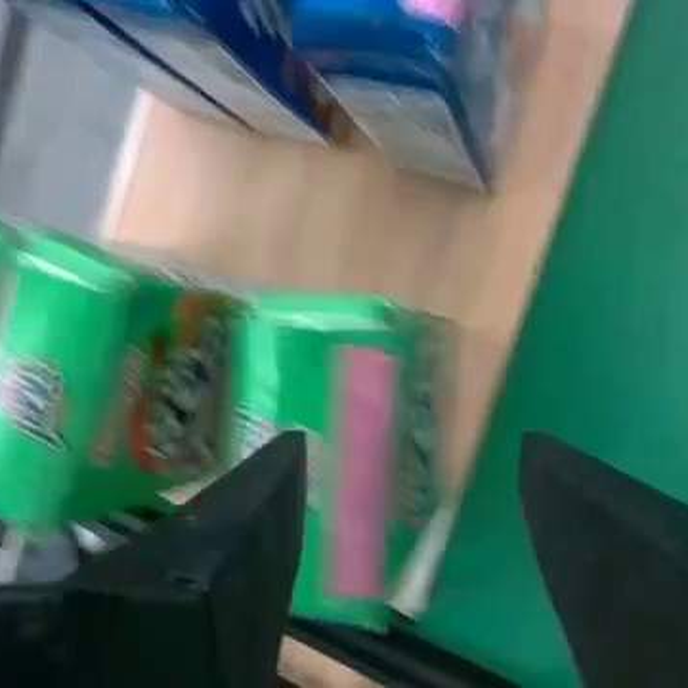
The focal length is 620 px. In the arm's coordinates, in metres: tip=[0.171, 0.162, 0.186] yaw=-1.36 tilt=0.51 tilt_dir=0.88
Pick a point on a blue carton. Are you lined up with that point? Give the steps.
Blue carton: pixel (215, 39)
Spot straight below the gripper: (516, 409)
Gap right in the image ≈ -0.063 m
Gap up in the image ≈ 0.106 m
Image right, in the arm's axes = (cos(yaw), sin(yaw)) = (cos(-1.36), sin(-1.36)) = (0.209, -0.978)
Image up, in the arm's axes = (-sin(yaw), cos(yaw)) = (0.978, 0.209)
Move = gap right × image right + gap up × image up = -0.063 × (0.209, -0.978) + 0.106 × (0.978, 0.209) = (0.091, 0.084) m
Target = tip + move = (0.171, 0.162) + (0.091, 0.084) = (0.262, 0.246) m
Length of the move = √(0.091² + 0.084²) = 0.124 m
Lined up (within 0.02 m)? 0.124 ≥ 0.02, so no
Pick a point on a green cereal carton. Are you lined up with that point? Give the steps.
Green cereal carton: pixel (339, 352)
Spot straight below the gripper: (516, 409)
Gap right in the image ≈ -0.022 m
Gap up in the image ≈ 0.019 m
Image right, in the arm's axes = (cos(yaw), sin(yaw)) = (cos(-1.36), sin(-1.36)) = (0.209, -0.978)
Image up, in the arm's axes = (-sin(yaw), cos(yaw)) = (0.978, 0.209)
Move = gap right × image right + gap up × image up = -0.022 × (0.209, -0.978) + 0.019 × (0.978, 0.209) = (0.014, 0.025) m
Target = tip + move = (0.171, 0.162) + (0.014, 0.025) = (0.185, 0.187) m
Length of the move = √(0.014² + 0.025²) = 0.029 m
Lined up (within 0.02 m)? 0.029 ≥ 0.02, so no
